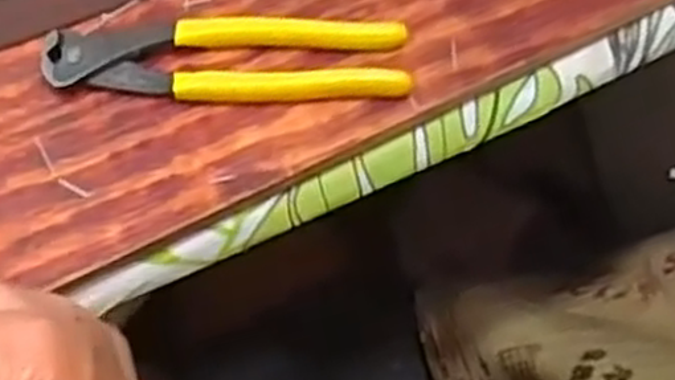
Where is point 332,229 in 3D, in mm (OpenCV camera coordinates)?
(-7, 48, 1200)

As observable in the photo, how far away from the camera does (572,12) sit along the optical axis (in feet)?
1.575

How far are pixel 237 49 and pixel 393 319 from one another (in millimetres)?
771

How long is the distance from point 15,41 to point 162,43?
2.80 inches

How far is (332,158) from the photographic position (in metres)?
0.441

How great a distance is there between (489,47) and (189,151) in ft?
0.487

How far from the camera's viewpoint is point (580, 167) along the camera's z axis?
3.766 feet

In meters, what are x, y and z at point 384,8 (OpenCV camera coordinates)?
(0.022, -0.087, 0.469)

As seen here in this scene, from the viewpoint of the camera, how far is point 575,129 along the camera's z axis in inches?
45.45

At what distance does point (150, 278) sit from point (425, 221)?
2.523 feet

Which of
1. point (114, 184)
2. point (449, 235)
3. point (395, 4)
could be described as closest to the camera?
point (114, 184)

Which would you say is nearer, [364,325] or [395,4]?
[395,4]

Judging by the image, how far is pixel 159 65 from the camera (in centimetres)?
44.7

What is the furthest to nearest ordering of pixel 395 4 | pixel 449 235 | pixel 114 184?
pixel 449 235, pixel 395 4, pixel 114 184

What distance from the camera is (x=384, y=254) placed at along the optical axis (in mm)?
1193

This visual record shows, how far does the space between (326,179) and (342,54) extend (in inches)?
2.34

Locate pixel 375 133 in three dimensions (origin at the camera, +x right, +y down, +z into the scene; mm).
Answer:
(17, -26, 443)

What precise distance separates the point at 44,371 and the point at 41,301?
2.8 centimetres

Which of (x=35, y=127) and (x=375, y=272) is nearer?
(x=35, y=127)

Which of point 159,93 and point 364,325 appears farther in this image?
point 364,325

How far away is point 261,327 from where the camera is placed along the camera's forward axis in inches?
46.37

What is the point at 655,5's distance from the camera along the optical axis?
49.5 centimetres

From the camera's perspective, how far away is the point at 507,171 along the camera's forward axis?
3.811 ft
